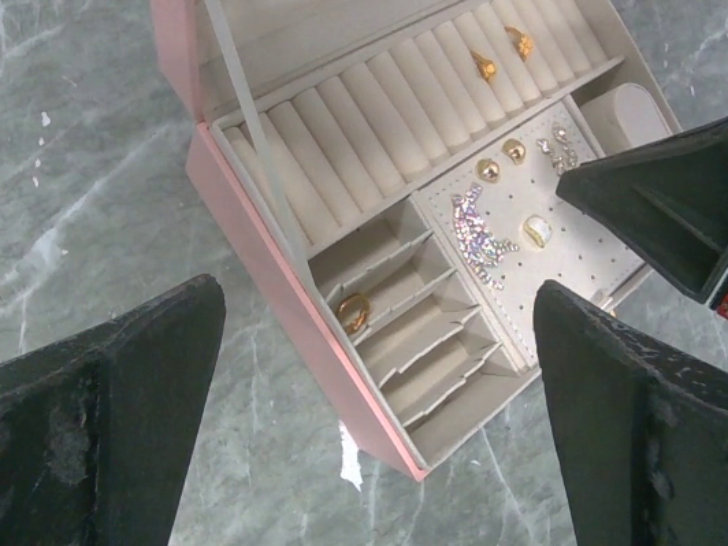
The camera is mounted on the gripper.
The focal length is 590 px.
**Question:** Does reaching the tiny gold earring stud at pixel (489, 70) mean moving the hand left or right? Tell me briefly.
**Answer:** Should be right.

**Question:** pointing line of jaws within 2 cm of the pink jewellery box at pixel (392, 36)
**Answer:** Nope.

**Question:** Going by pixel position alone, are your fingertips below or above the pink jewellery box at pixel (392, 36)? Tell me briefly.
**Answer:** The fingertips appear below the pink jewellery box at pixel (392, 36) in the photo.

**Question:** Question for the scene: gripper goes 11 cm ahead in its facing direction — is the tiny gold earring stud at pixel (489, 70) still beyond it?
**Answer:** Yep.

